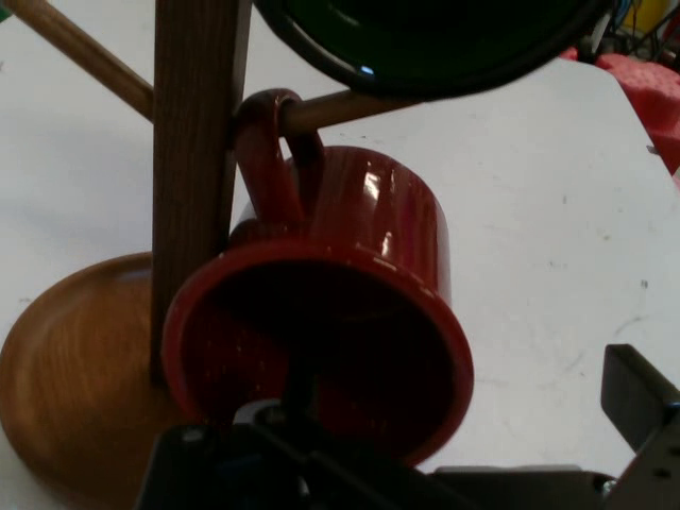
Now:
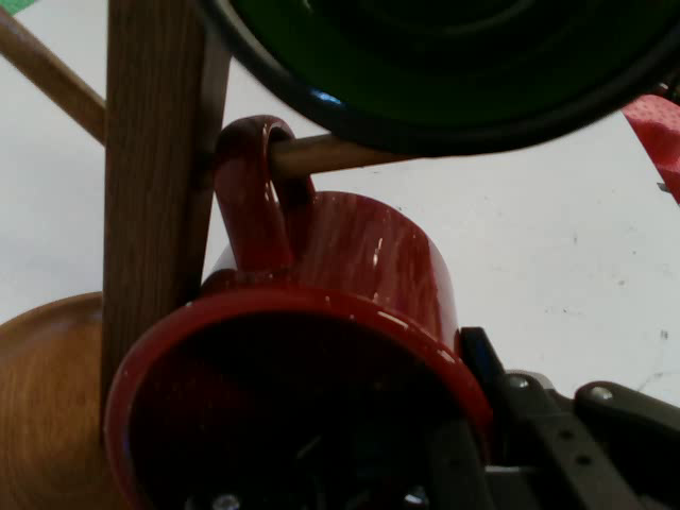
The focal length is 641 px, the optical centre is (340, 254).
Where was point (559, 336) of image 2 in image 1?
[548, 287]
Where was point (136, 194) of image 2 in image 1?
[180, 157]
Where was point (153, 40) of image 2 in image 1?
[195, 29]
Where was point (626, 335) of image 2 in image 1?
[610, 285]
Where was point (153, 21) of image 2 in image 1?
[195, 14]
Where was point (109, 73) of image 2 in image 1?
[156, 58]
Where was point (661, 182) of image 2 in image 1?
[650, 145]
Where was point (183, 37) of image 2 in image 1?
[219, 26]
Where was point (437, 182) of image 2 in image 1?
[435, 150]
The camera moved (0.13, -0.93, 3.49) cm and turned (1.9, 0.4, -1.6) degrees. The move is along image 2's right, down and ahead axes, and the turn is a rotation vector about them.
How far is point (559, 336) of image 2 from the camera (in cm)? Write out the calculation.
Match in image 1: (548, 287)
Lens distortion: small
Without the rotation = (548, 287) rotated by (-1.9, -0.4, 1.6) degrees = (542, 314)
Disparity in y = 314 - 336 = -22 px
Pixels from centre = 314 - 254 = 60 px
Depth = (focal length × move down - pixels from centre × move ahead) / disparity = (641 × (-0.93) - 60 × 3.49) / (-22) = (-596.13 - 209.4) / (-22) = -805.53 / (-22) = 36.6 cm
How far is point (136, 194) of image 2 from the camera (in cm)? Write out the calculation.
Match in image 1: (180, 157)
Lens distortion: small
Without the rotation = (180, 157) rotated by (-1.9, -0.4, 1.6) degrees = (178, 174)
Disparity in x = 178 - 136 = 42 px
Pixels from centre = 178 - 340 = -162 px
Depth = (focal length × move right - pixels from centre × move ahead) / disparity = (641 × 0.13 - (-162) × 3.49) / 42 = (83.33 - (-565.38)) / 42 = 648.71 / 42 = 15.4 cm
